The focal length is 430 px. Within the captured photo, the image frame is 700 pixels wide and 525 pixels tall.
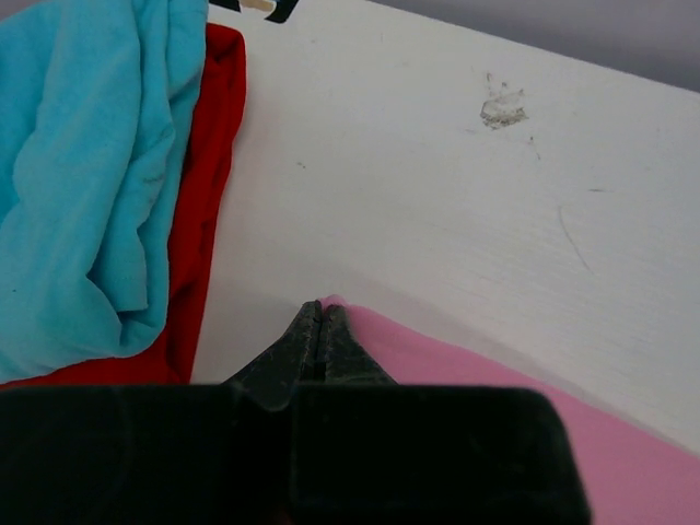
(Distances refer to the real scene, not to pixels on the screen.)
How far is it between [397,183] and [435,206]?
0.99 inches

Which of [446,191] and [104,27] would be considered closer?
[104,27]

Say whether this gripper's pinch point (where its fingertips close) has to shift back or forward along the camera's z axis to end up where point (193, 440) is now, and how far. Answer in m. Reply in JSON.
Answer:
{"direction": "back", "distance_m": 0.116}

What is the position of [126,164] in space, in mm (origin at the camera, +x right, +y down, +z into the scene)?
(-86, -41, 169)

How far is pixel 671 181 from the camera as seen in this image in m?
0.230

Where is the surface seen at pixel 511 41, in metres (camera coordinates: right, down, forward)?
(0.110, -0.146, 0.275)

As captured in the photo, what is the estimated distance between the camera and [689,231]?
0.221 meters

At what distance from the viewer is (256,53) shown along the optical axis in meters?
0.277

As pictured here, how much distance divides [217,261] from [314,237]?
55 mm

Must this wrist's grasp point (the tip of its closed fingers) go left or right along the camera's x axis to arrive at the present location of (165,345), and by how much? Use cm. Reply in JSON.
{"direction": "left", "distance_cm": 7.6}

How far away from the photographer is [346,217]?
9.37 inches

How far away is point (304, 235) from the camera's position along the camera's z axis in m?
0.236

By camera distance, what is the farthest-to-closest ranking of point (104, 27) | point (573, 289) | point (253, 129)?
point (253, 129)
point (573, 289)
point (104, 27)

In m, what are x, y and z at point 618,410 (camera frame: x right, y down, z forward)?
(0.129, 0.067, 0.198)

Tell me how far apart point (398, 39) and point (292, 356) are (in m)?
0.244

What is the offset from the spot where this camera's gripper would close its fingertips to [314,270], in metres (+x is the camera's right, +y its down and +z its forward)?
(-0.009, -0.015, 0.081)

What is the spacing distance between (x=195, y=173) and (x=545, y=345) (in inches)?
7.53

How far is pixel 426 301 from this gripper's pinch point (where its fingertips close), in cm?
8.6

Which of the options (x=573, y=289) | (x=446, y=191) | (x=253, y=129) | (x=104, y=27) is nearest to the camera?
(x=104, y=27)

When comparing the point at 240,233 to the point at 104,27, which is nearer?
the point at 104,27

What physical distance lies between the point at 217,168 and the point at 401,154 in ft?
0.340

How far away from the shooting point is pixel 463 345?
213mm

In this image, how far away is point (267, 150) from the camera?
254 mm

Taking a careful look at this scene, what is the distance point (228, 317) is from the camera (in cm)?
22.6

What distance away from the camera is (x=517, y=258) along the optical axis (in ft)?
0.734

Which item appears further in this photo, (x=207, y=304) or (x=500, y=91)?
(x=500, y=91)

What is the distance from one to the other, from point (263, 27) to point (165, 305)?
0.674 feet
